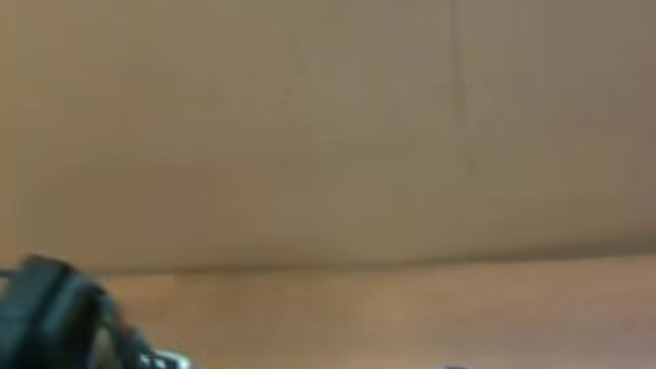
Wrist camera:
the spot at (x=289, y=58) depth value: 638 millimeters
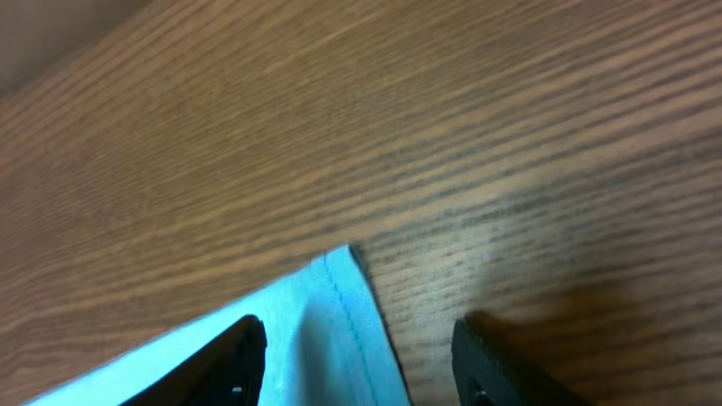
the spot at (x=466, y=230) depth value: 106 millimeters
